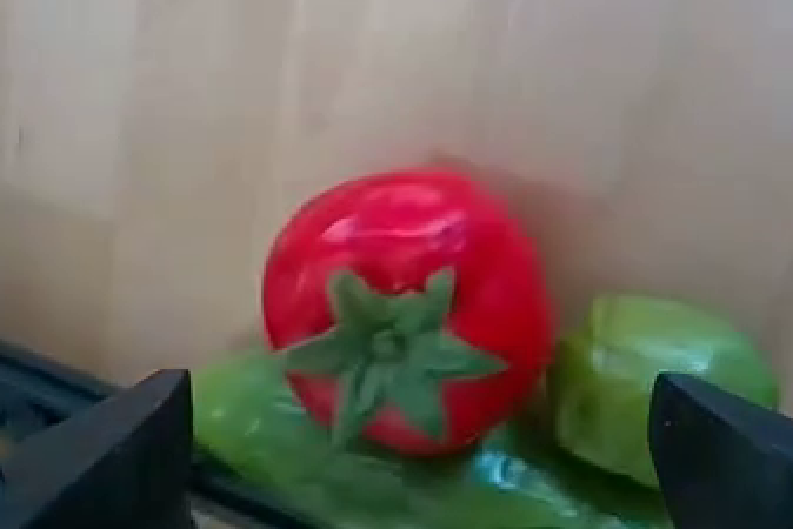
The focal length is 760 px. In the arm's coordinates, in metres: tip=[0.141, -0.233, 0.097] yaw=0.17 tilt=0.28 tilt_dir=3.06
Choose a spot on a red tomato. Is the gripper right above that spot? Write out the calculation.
Red tomato: pixel (405, 309)
Spot straight below the gripper: (451, 285)
Offset right in the image ≈ -0.010 m
Offset up in the image ≈ -0.005 m
Image right, in the arm's axes = (cos(yaw), sin(yaw)) = (cos(0.17), sin(0.17)) = (0.986, 0.169)
Image up, in the arm's axes = (-sin(yaw), cos(yaw)) = (-0.169, 0.986)
Move = offset right × image right + offset up × image up = -0.010 × (0.986, 0.169) + (-0.005) × (-0.169, 0.986) = (-0.009, -0.007) m
Target = tip + move = (0.141, -0.233) + (-0.009, -0.007) = (0.132, -0.240) m
Length of the move = √((-0.009)² + (-0.007)²) = 0.011 m
Lined up (within 0.02 m)? 0.011 < 0.02, so yes
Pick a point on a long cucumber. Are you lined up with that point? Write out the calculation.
Long cucumber: pixel (450, 506)
Spot straight below the gripper: (451, 285)
Offset right in the image ≈ 0.002 m
Offset up in the image ≈ -0.062 m
Image right, in the arm's axes = (cos(yaw), sin(yaw)) = (cos(0.17), sin(0.17)) = (0.986, 0.169)
Image up, in the arm's axes = (-sin(yaw), cos(yaw)) = (-0.169, 0.986)
Move = offset right × image right + offset up × image up = 0.002 × (0.986, 0.169) + (-0.062) × (-0.169, 0.986) = (0.012, -0.061) m
Target = tip + move = (0.141, -0.233) + (0.012, -0.061) = (0.153, -0.294) m
Length of the move = √(0.012² + (-0.061)²) = 0.062 m
Lined up (within 0.02 m)? 0.062 ≥ 0.02, so no
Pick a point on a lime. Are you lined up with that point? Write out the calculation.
Lime: pixel (617, 365)
Spot straight below the gripper: (451, 285)
Offset right in the image ≈ 0.038 m
Offset up in the image ≈ -0.021 m
Image right, in the arm's axes = (cos(yaw), sin(yaw)) = (cos(0.17), sin(0.17)) = (0.986, 0.169)
Image up, in the arm's axes = (-sin(yaw), cos(yaw)) = (-0.169, 0.986)
Move = offset right × image right + offset up × image up = 0.038 × (0.986, 0.169) + (-0.021) × (-0.169, 0.986) = (0.041, -0.014) m
Target = tip + move = (0.141, -0.233) + (0.041, -0.014) = (0.182, -0.247) m
Length of the move = √(0.041² + (-0.014)²) = 0.043 m
Lined up (within 0.02 m)? 0.043 ≥ 0.02, so no
